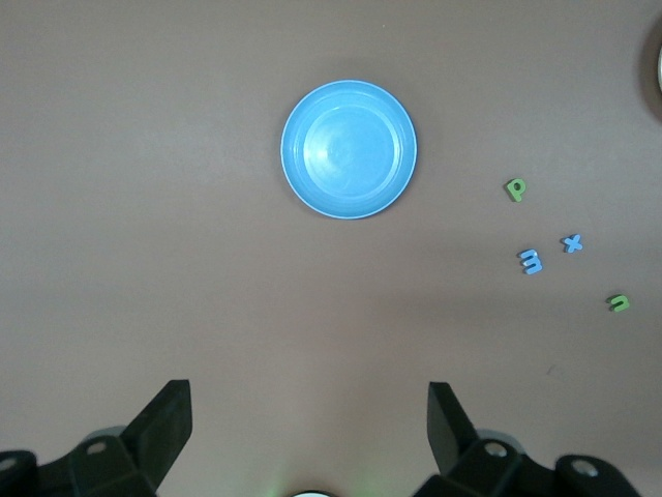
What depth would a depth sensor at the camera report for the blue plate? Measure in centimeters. 60.7 cm
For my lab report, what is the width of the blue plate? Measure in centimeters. 19.9 cm
